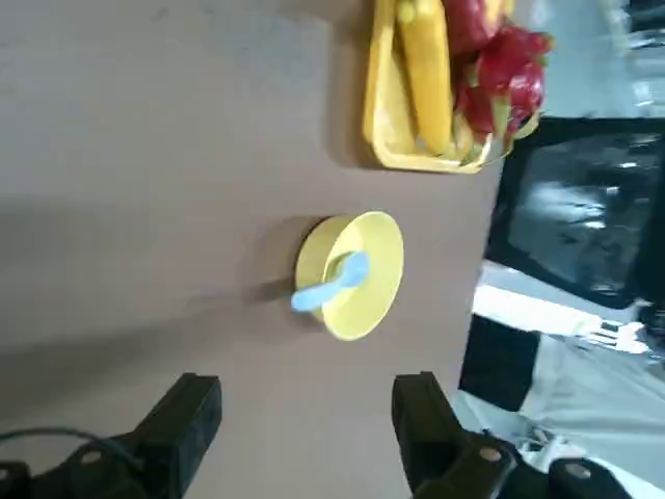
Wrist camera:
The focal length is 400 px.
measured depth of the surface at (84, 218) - 22.6 cm.
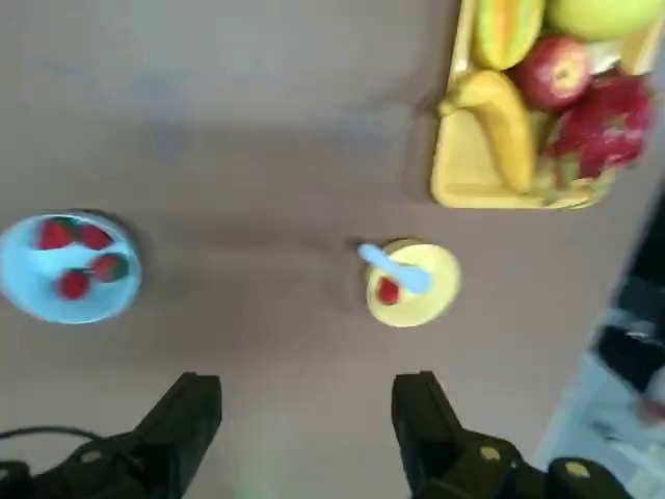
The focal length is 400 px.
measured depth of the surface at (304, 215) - 48.3 cm.
